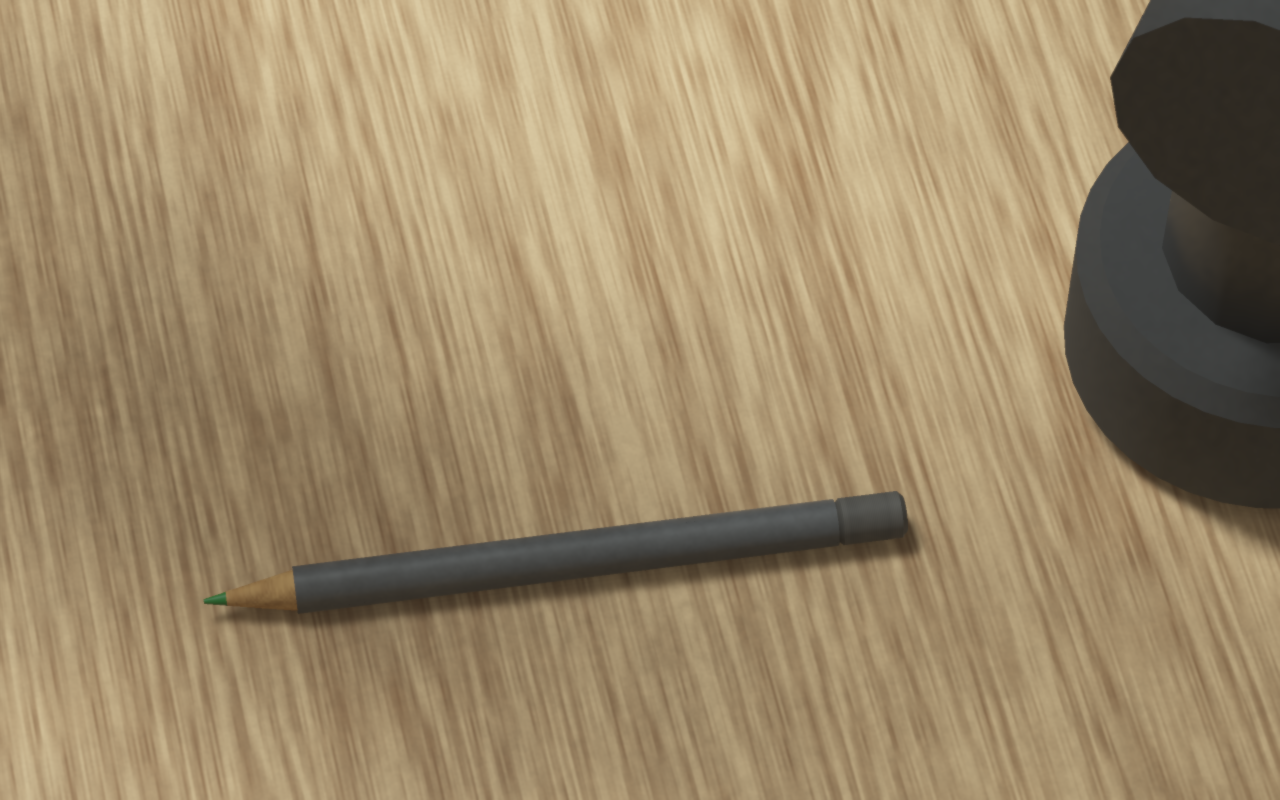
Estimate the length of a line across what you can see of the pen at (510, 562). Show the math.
Physical size ≈ 12.8 cm
Endpoints: (204, 601), (906, 513)
Apparent size = √((906 - 204)² + (601 - 513)²) = 707 px
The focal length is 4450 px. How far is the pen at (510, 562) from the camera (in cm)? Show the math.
Depth = focal length · physical size / apparent size = 4450 · 12.8 / 707 = 80.6 cm
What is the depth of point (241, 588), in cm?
80.4
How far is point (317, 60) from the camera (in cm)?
87.8
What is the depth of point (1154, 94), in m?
0.742
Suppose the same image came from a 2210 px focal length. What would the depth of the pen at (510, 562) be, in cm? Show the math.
Depth = focal length · physical size / apparent size = 2210 · 12.8 / 707 = 40.0 cm
